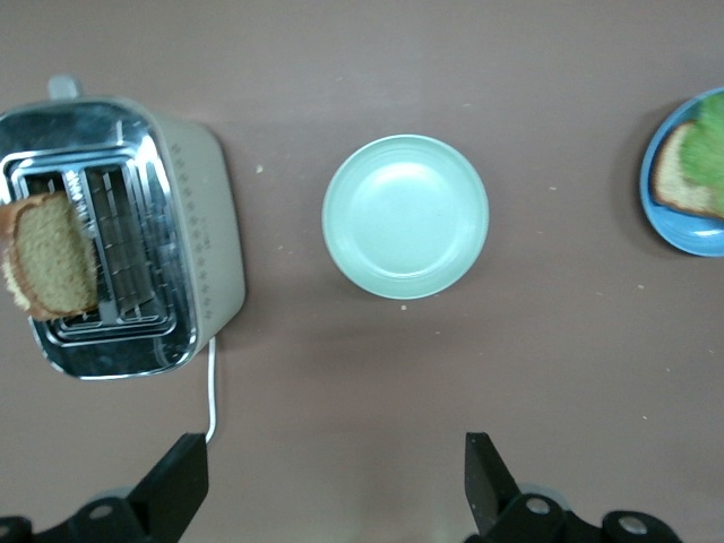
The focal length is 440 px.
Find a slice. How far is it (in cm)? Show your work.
Position in the image: (49, 263)
Opposite edges: (35, 195), (59, 317)
Apparent size = √((59 - 35)² + (317 - 195)²) = 124 px
True size ≈ 10.4 cm
Distance from the camera = focal length × true size / apparent size = 440 × 10.4 / 124 = 36.9 cm
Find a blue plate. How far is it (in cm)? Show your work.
Position in the image: (405, 203)
Opposite edges: (322, 217), (488, 217)
Apparent size = 488 - 322 = 166 px
True size ≈ 20.1 cm
Distance from the camera = focal length × true size / apparent size = 440 × 20.1 / 166 = 53.3 cm
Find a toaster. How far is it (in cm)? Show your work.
Position in the image: (141, 172)
Opposite edges: (92, 98), (158, 373)
Apparent size = √((158 - 92)² + (373 - 98)²) = 283 px
True size ≈ 24.4 cm
Distance from the camera = focal length × true size / apparent size = 440 × 24.4 / 283 = 37.9 cm
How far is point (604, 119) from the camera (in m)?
0.527
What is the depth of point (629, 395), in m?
0.603
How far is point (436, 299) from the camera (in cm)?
57.7
